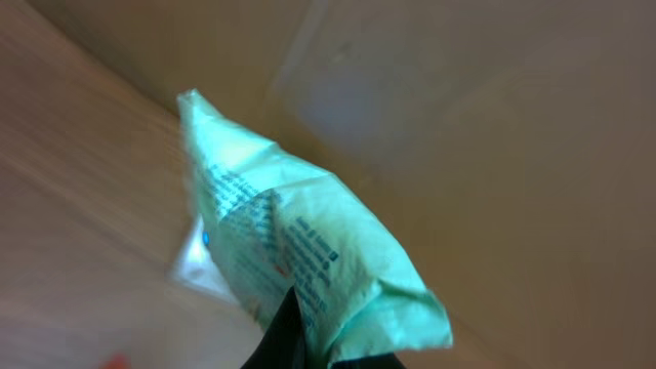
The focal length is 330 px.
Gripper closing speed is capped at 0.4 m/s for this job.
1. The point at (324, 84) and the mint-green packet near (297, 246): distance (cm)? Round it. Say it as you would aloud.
twenty-eight centimetres
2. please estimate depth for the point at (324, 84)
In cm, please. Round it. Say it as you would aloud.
thirty-four centimetres
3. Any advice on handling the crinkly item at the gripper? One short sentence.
Grip it lightly and move slowly so the thin wrapping doesn't tear or slip.
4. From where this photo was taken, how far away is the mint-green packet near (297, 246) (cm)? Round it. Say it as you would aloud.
eight centimetres
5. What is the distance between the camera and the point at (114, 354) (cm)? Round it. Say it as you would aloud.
thirty centimetres
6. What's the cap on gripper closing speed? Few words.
0.4 m/s
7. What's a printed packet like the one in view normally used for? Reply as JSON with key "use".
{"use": "holding and protecting a small product"}
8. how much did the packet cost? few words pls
Can't tell from the photo.
